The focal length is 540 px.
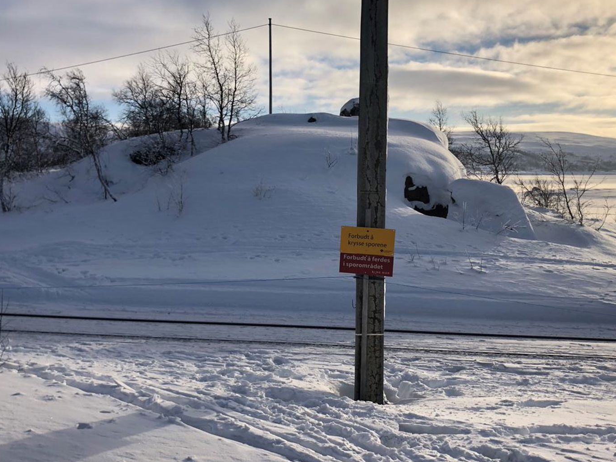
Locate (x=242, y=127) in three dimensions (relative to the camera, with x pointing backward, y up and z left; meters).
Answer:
(-31.82, 6.09, 3.86)

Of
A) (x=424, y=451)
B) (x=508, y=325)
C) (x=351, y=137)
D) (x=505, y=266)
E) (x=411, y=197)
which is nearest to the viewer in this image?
(x=424, y=451)

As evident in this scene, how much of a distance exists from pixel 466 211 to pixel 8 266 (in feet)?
49.4

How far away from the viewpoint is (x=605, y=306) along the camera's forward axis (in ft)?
37.1

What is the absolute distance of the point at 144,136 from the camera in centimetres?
2811

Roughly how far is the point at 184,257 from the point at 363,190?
10270 millimetres

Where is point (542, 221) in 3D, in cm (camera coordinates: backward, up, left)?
(-2233, 41, -984)

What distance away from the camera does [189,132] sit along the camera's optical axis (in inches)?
1096

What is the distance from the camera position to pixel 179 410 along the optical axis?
15.8 feet

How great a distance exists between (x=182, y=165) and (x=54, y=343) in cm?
1587

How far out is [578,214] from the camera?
27.1m

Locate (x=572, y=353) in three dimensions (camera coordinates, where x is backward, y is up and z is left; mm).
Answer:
(-8106, -1877, -4059)

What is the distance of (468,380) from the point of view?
681 cm

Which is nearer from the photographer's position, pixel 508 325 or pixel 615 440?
pixel 615 440

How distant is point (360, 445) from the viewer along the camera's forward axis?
14.1ft

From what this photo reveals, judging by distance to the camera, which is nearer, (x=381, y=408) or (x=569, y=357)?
(x=381, y=408)

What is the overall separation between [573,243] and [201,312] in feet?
48.7

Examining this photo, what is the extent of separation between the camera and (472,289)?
39.9ft

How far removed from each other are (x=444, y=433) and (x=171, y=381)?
304cm

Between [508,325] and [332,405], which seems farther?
[508,325]

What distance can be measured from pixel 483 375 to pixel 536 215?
1805 centimetres

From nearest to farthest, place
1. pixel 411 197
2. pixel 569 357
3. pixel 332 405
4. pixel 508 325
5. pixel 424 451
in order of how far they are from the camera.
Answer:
pixel 424 451
pixel 332 405
pixel 569 357
pixel 508 325
pixel 411 197

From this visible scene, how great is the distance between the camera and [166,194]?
20.8m
